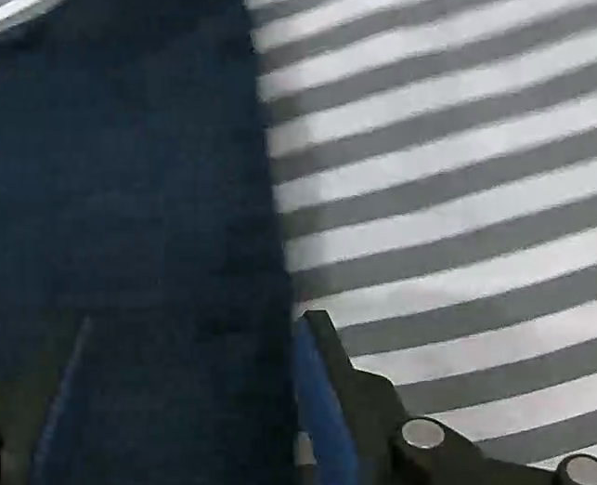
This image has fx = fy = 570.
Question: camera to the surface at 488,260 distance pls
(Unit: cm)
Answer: 14.8 cm

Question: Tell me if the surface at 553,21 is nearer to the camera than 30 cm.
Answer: yes

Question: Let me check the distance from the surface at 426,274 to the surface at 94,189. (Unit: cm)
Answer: 11.8 cm

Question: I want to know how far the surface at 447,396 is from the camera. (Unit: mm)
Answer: 144 mm

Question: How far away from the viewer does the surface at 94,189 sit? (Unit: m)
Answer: 0.193 m

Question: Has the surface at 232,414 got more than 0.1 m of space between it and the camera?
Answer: yes

